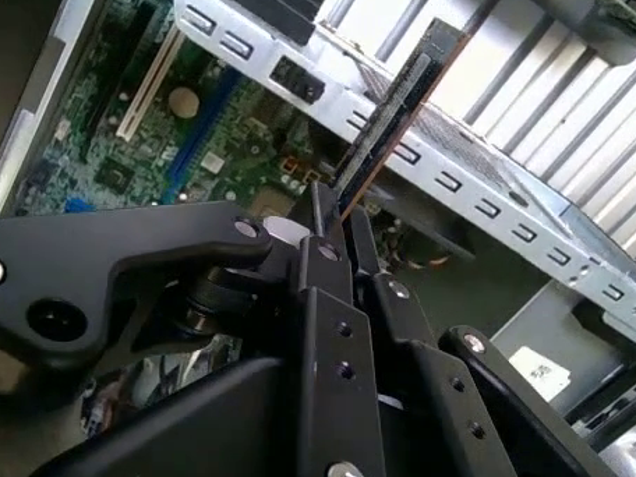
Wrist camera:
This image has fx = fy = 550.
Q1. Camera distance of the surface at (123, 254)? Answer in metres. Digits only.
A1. 0.082

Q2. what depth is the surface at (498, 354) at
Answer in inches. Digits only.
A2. 4.6

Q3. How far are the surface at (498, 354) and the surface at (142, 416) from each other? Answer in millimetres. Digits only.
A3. 77

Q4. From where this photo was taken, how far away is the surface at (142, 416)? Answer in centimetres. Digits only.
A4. 6.7

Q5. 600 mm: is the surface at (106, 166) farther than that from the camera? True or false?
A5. false

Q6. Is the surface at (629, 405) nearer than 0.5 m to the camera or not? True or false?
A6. true

